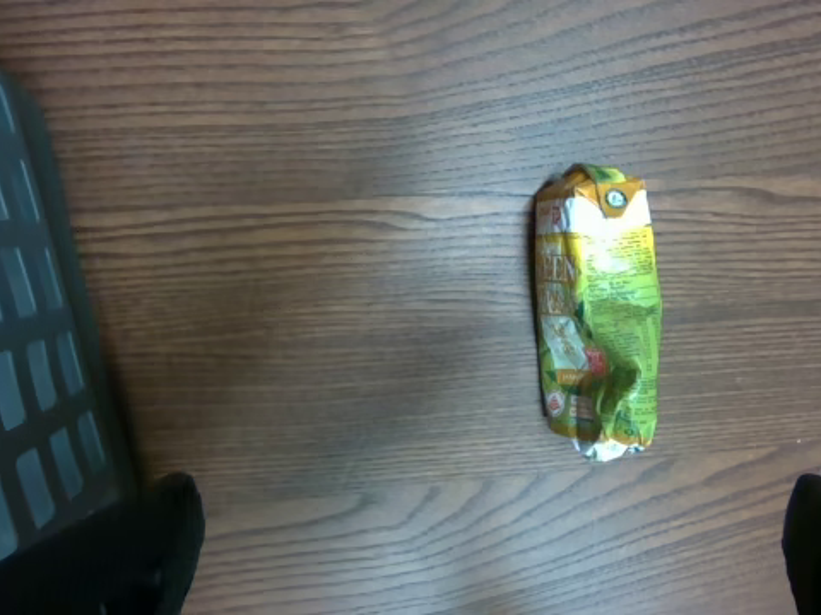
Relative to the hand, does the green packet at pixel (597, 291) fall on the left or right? right
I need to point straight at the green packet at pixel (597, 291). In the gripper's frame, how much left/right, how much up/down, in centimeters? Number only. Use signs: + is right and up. (5.3, -3.4)
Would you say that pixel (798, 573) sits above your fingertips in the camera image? no
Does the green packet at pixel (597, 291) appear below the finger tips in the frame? no
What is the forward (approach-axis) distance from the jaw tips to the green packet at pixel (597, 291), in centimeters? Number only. 16.5
